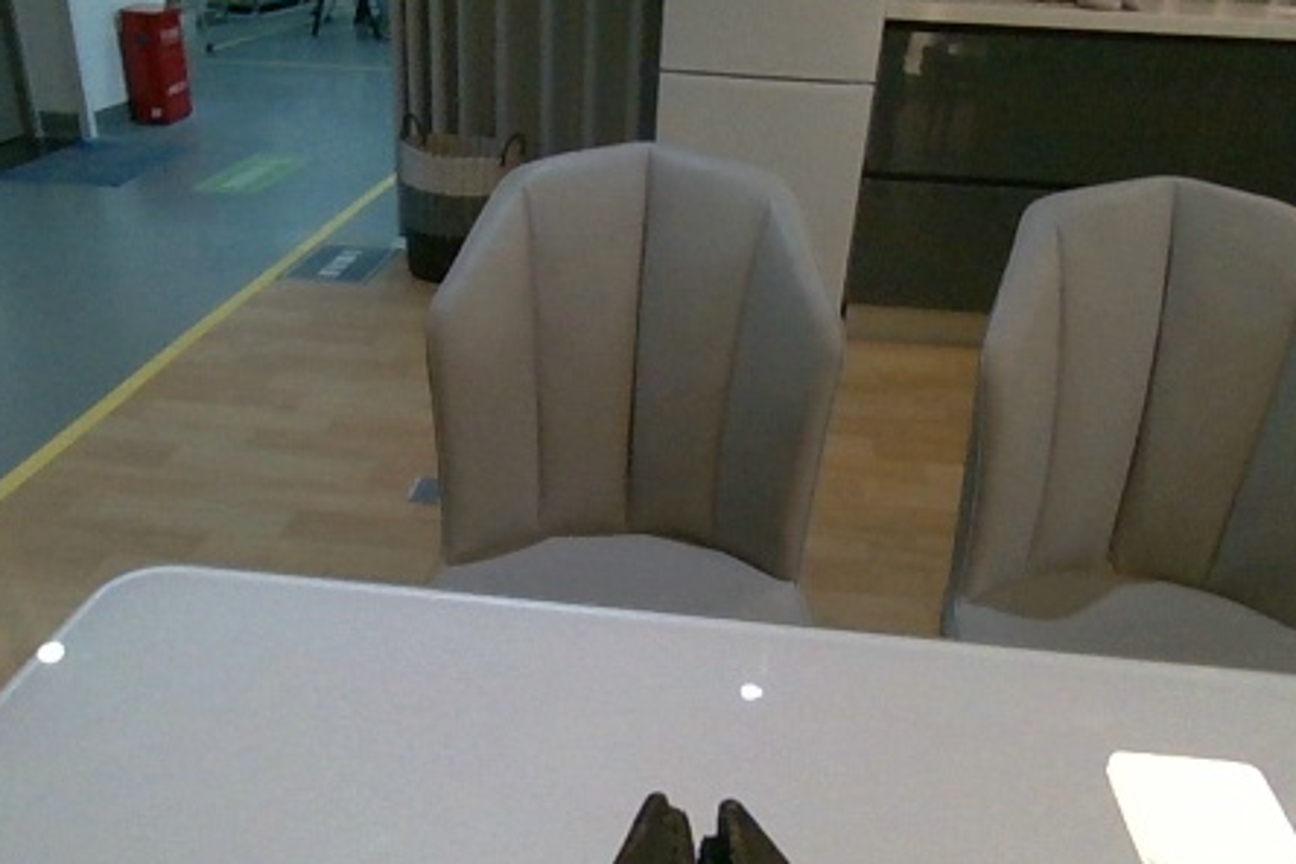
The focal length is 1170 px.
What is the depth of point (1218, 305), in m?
1.27
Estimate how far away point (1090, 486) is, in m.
1.38
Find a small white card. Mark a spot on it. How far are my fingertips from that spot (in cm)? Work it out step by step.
Where the fingertips would meet: at (688, 833), depth ~ 10.2 cm
Small white card: at (1204, 818), depth ~ 64.2 cm
Forward = object depth - fingertip depth = 64.2 - 10.2 = 54.0 cm
Right of the fingertips ~ 33.3 cm
Down from the fingertips ~ 10.7 cm
Distance = sqrt(forward**2 + right**2 + down**2) = sqrt(54.0**2 + 33.3**2 + 10.7**2) = 64.3 cm
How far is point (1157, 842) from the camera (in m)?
0.63
